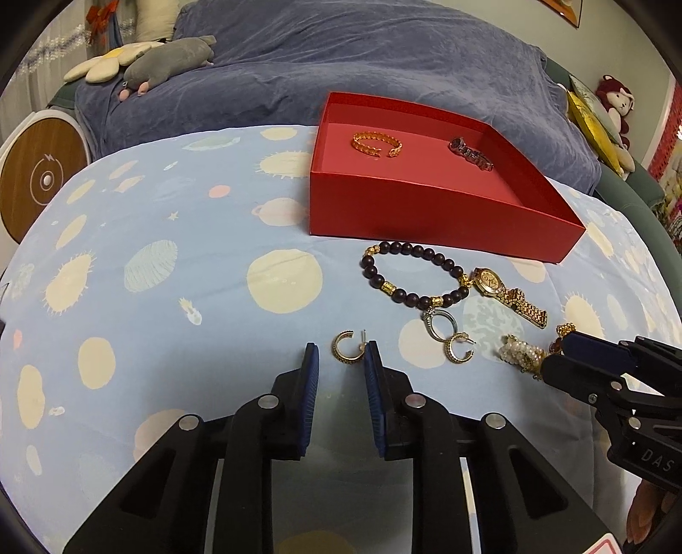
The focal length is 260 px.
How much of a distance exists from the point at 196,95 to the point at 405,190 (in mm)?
831

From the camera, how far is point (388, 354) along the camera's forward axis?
0.134 m

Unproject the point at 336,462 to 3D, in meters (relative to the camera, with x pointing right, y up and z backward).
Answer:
(-0.003, -0.078, -0.099)

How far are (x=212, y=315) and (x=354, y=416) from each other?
3.67 inches

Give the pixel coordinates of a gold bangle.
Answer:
[377,143]

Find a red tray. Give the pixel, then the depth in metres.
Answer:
(426,204), 0.156 metres

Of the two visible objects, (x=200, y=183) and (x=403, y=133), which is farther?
(x=403, y=133)

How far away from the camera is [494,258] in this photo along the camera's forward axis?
0.187 meters

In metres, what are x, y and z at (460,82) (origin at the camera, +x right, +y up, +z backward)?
(0.486, 0.840, -0.765)

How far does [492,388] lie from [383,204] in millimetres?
129

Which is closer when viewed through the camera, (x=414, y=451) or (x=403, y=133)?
(x=414, y=451)

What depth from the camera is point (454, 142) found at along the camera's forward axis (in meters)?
0.305

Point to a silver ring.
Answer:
[439, 323]

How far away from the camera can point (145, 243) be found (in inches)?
6.36

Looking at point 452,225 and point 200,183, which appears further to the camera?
point 200,183

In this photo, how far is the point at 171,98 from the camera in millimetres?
547

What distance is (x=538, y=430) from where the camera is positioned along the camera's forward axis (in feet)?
0.354

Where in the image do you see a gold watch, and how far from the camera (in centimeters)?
(507, 295), 16.5 centimeters

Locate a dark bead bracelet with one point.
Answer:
(408, 275)

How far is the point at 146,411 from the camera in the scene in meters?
0.097

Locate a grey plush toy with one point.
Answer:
[170, 56]

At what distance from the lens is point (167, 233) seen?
6.63 inches

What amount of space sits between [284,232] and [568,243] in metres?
0.246
